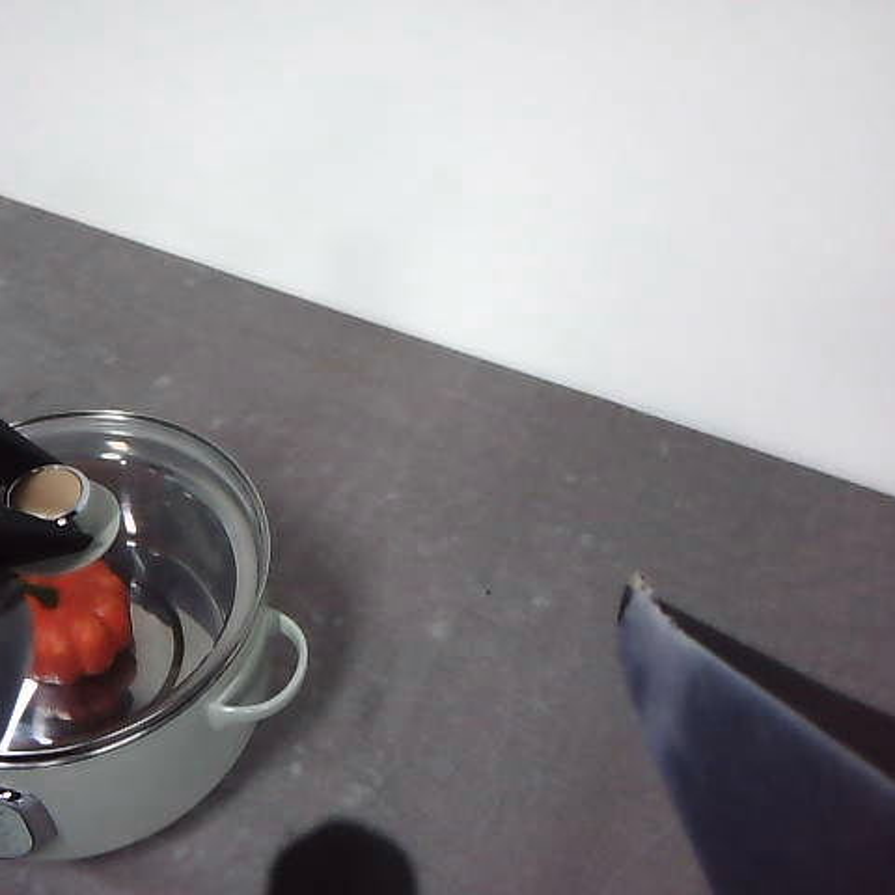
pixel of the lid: (192, 541)
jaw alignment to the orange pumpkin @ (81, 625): Left 14.2 centimeters; down 20.2 centimeters.
